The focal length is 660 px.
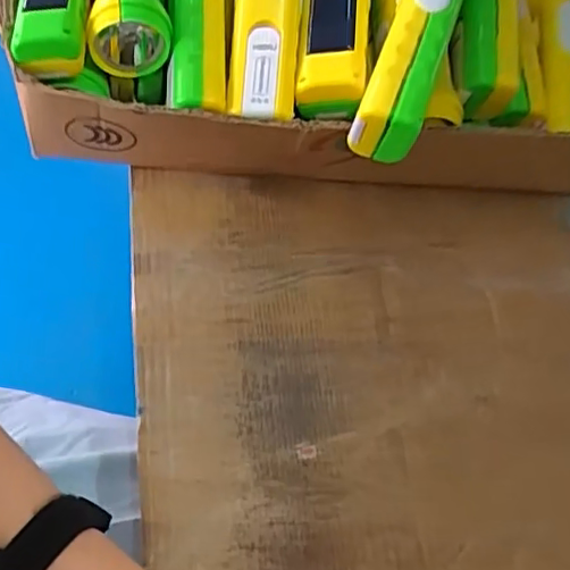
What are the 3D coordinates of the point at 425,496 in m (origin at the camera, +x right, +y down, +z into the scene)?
(0.079, 0.124, 0.401)

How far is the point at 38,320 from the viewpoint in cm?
193.1

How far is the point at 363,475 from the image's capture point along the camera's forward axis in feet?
1.306

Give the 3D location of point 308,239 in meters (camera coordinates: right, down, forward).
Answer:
(0.013, -0.030, 0.464)

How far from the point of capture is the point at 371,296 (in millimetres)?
454

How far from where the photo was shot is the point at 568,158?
474 mm

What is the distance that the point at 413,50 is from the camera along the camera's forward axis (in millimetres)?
399

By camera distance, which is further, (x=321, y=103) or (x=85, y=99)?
(x=321, y=103)

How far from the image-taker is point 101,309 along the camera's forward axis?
5.898 feet

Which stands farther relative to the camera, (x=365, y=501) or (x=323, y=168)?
(x=323, y=168)

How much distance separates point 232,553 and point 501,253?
273 mm

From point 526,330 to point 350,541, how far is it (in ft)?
0.616

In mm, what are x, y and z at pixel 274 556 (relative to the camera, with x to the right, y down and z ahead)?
(-7, 152, 367)

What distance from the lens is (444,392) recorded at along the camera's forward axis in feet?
1.430

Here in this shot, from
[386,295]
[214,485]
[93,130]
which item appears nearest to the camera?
[214,485]

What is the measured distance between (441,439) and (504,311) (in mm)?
105

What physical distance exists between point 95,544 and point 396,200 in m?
0.313

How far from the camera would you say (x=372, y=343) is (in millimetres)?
441

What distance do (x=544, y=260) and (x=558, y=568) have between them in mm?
202

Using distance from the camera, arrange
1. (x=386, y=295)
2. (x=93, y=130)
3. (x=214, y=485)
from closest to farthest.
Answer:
(x=214, y=485), (x=93, y=130), (x=386, y=295)

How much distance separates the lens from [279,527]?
37.6 cm

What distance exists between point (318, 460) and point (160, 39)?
0.899ft
